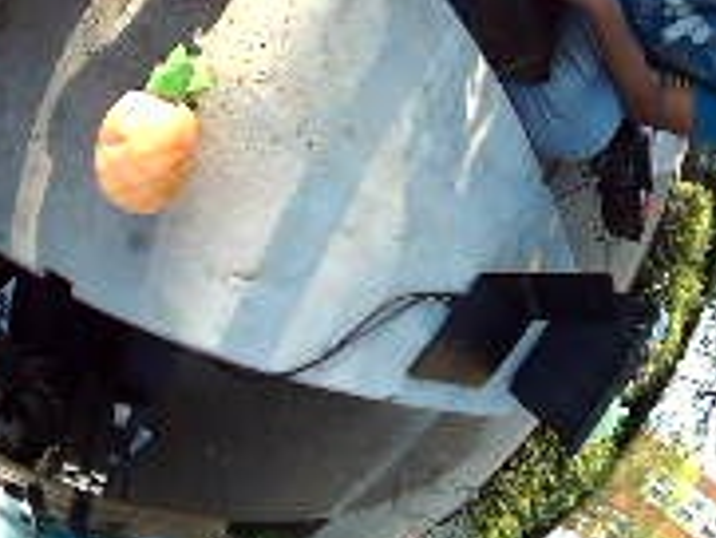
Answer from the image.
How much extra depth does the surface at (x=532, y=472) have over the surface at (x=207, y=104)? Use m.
About 2.794 metres

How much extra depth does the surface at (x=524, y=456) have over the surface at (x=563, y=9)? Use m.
About 2.791 metres

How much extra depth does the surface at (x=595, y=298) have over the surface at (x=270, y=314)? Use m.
About 0.067 metres

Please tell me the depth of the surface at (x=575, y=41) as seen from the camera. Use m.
About 0.400 metres

